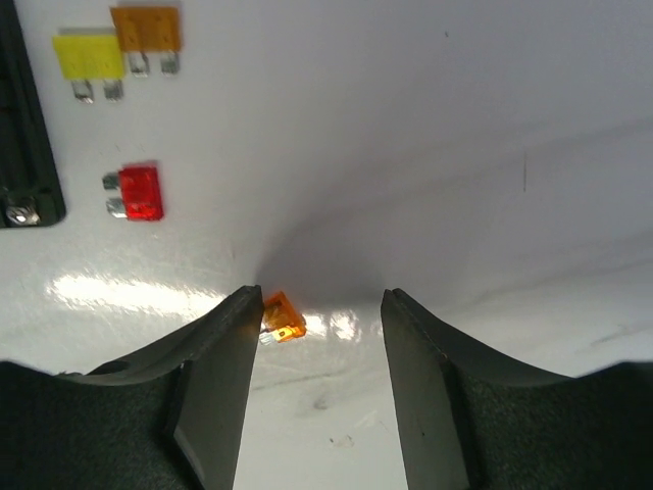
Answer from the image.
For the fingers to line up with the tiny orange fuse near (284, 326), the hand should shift 1.2 centimetres left.
